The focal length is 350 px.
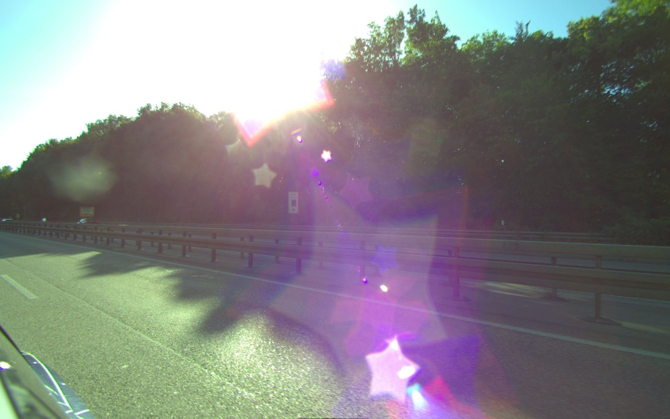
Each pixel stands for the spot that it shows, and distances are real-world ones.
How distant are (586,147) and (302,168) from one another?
22.5 m

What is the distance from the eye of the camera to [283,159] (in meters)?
33.9

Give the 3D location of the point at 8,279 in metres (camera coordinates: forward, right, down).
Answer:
(8.18, -7.55, 1.64)

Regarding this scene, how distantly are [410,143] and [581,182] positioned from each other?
10351 mm

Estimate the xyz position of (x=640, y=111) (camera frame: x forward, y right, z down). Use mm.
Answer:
(18443, 16470, -4983)

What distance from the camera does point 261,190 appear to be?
1377 inches

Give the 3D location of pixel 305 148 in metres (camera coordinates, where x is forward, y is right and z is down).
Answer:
(30.19, -2.07, -5.06)

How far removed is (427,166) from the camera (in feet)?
80.6

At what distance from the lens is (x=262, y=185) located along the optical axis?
109ft

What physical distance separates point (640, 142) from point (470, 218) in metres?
9.76

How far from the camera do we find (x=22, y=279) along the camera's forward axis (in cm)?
825

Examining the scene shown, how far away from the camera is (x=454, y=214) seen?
23279 mm

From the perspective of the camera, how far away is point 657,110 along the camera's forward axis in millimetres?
19597

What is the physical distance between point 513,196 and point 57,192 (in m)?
89.9

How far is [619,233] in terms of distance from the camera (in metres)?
15.1

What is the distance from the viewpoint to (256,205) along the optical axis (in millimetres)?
36746

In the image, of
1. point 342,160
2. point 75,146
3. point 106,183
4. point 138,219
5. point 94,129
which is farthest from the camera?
point 75,146

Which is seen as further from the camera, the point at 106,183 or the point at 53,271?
the point at 106,183

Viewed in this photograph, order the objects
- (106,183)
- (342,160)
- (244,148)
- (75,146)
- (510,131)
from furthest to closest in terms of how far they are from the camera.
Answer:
1. (75,146)
2. (106,183)
3. (244,148)
4. (342,160)
5. (510,131)

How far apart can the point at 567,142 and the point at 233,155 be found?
1359 inches

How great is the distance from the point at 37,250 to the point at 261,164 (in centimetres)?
2145

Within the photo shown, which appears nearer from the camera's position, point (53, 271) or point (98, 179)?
point (53, 271)

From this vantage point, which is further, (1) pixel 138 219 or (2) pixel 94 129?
(2) pixel 94 129
